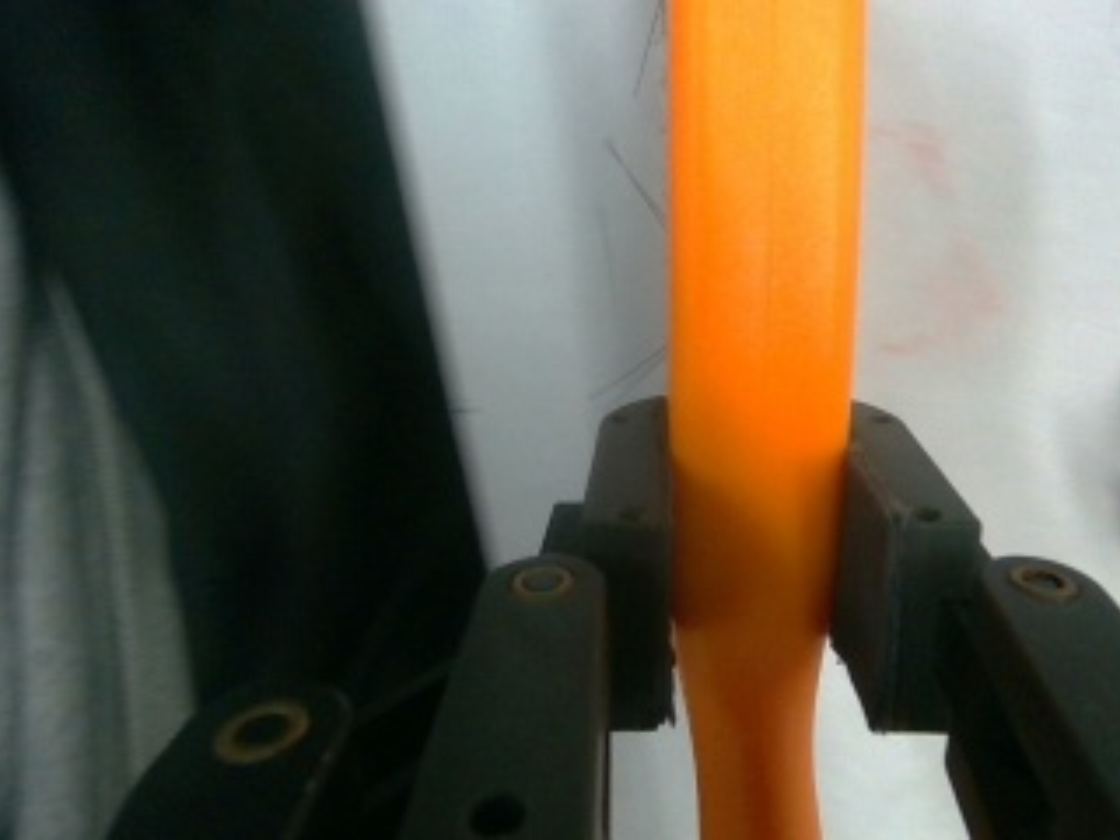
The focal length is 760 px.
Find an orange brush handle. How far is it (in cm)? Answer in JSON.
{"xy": [768, 54], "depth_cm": 8.0}
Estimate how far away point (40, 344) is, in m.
0.198
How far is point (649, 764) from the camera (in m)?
0.167
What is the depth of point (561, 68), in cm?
15.9
